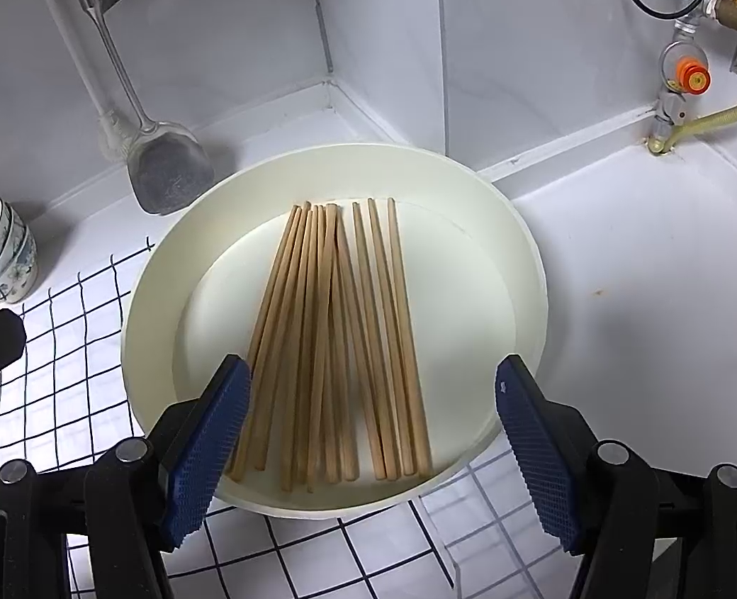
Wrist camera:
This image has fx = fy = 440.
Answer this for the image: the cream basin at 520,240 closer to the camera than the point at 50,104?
Yes
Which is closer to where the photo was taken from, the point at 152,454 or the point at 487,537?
The point at 152,454
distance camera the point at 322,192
About 380 mm
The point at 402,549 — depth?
About 244 mm
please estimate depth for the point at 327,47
About 476 mm
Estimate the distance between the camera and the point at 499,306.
About 308 mm
